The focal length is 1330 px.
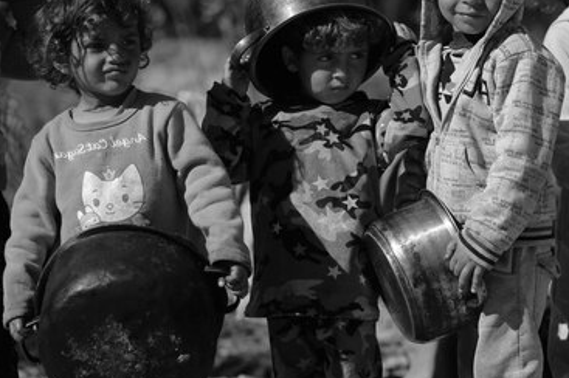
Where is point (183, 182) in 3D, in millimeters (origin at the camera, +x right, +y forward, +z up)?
(-305, 4065, 21)

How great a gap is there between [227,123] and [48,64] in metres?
0.58

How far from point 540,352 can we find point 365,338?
0.57m

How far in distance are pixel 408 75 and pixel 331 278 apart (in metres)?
0.69

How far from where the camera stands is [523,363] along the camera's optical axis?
3932 millimetres

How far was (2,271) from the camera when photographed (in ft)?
15.6

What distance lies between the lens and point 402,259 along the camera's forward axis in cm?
385

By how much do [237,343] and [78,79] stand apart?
2.86 metres

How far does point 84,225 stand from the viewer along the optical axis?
4004mm

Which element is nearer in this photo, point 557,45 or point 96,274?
point 96,274

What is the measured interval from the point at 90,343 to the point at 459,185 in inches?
46.9

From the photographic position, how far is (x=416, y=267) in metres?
3.84

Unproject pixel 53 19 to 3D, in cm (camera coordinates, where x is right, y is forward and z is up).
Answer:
(-70, 409, 51)

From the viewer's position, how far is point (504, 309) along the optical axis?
3.94 meters

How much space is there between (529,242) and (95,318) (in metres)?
1.30

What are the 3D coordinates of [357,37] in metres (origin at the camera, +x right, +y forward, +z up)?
(0.23, 4.18, 0.47)

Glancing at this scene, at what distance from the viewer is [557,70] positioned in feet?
13.0

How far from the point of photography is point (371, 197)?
422 centimetres

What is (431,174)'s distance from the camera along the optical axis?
412 cm

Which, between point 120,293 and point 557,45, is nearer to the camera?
point 120,293
